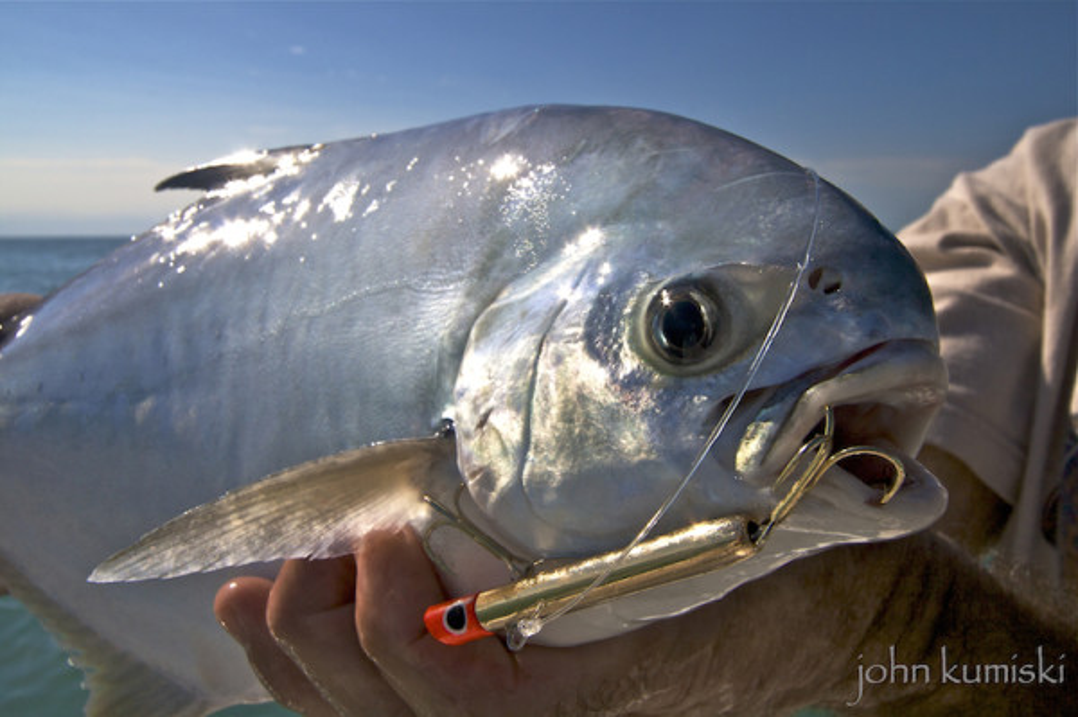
How far back from the lens is the fishing lure at pixel (640,557)?

10.0 inches

